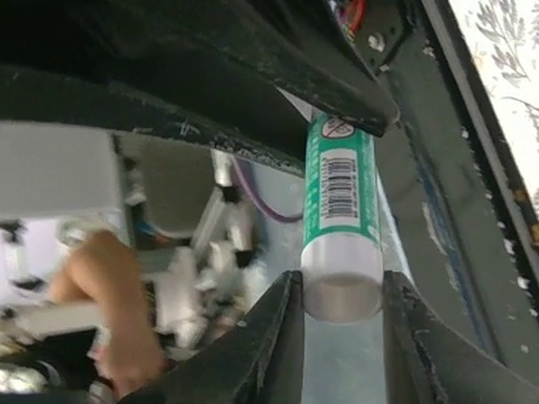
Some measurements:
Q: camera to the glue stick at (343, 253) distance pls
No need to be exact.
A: Its depth is about 14cm.
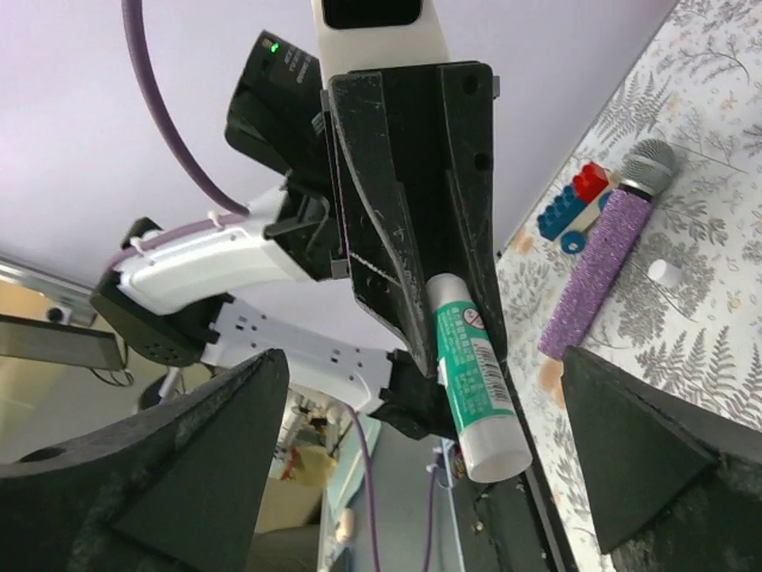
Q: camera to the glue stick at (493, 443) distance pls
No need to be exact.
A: Its depth is about 15cm.
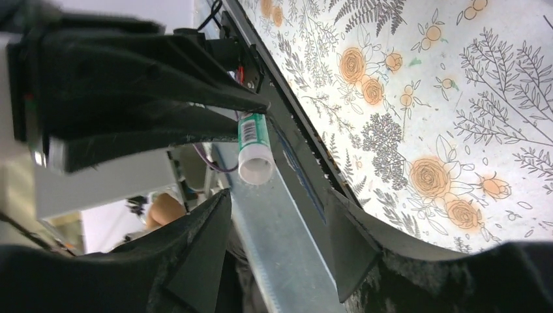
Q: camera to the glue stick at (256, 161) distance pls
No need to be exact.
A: Its depth is about 15cm.
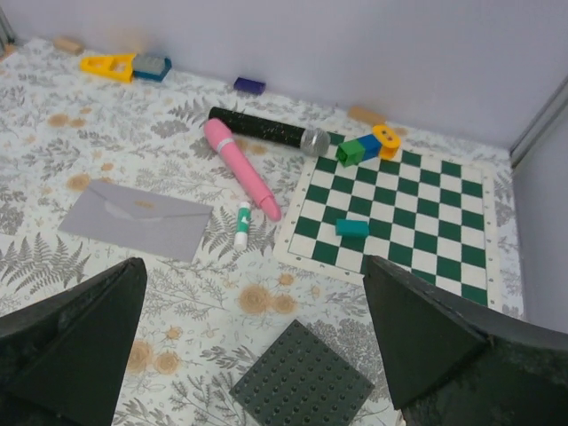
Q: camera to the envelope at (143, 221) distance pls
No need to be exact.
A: Its depth is about 61cm.
